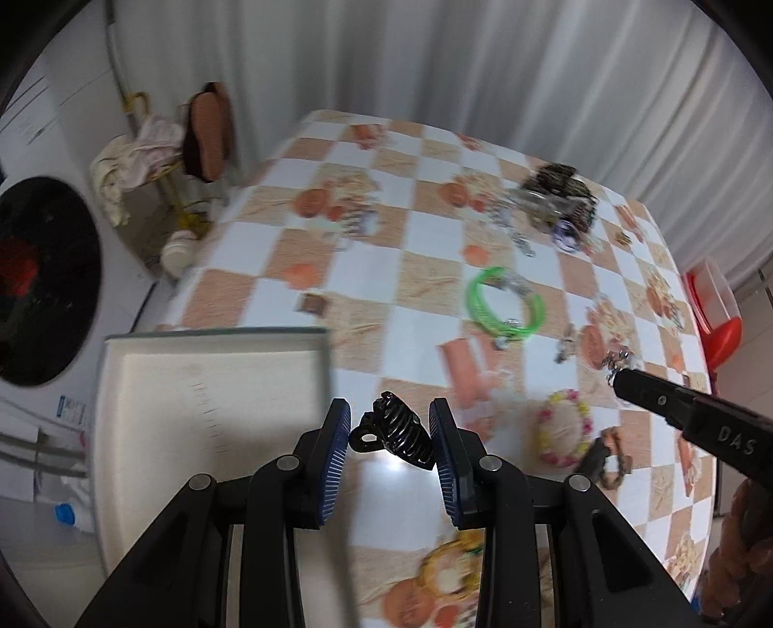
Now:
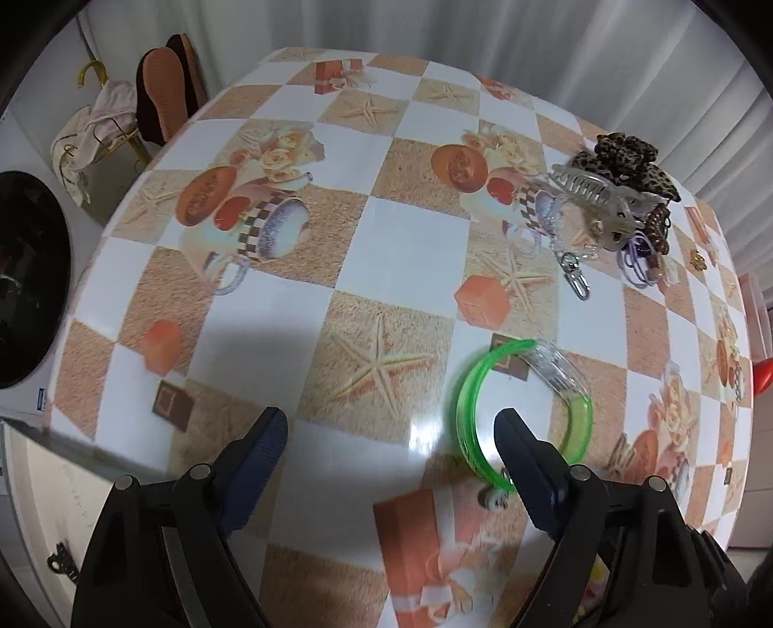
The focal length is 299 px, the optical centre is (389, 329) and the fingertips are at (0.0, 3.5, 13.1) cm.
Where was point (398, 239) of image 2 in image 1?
[428, 230]
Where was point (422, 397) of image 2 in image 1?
[454, 295]
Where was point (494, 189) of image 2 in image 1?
[474, 205]
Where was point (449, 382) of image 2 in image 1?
[465, 289]
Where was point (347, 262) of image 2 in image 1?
[405, 239]
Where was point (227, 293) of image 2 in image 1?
[342, 250]
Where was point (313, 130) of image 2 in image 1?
[368, 173]
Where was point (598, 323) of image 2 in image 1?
[542, 268]
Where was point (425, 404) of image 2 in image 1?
[456, 297]
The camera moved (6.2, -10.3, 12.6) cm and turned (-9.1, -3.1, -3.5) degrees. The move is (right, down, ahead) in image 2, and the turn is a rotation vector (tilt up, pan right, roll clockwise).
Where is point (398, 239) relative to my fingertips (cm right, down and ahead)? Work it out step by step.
In image 1: (428, 230)
Lens distortion: too large to triangulate
Estimated depth ≈ 16.1 cm
Right of the camera ≈ 0.5 cm
Down from the camera ≈ -5.0 cm
Offset = (right, down, depth) − fingertips = (0.5, -5.0, 16.1) − (0.0, 3.5, 13.1) = (0.5, -8.5, 3.0) cm
Between the fingers? no
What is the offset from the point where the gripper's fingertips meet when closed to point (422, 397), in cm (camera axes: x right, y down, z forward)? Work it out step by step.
In image 1: (454, 295)
Lens distortion: small
Corrected for the turn = (454, 295) rotated by (9.1, 3.1, 3.5) degrees = (477, 250)
Disparity in y = 250 − 397 = -147 px
Pixels from centre = 250 − 329 = -79 px
Depth = (focal length × move down − pixels from centre × move ahead) / disparity = (299 × (-10.3) − (-79) × 12.6) / (-147) = (-3079.7 − (-995.4)) / (-147) = -2084.3 / (-147) = 14.2 cm
Right of the camera = (x − centre x) × depth / focal length = (422 − 389) × 14.2 / 299 = 1.6 cm
Down from the camera = (y − centre y) × depth / focal length = (397 − 329) × 14.2 / 299 = 3.2 cm
Offset = (right, down, depth) − fingertips = (1.6, 3.2, 14.2) − (0.0, 3.5, 13.1) = (1.6, -0.3, 1.1) cm
Between the fingers? maybe
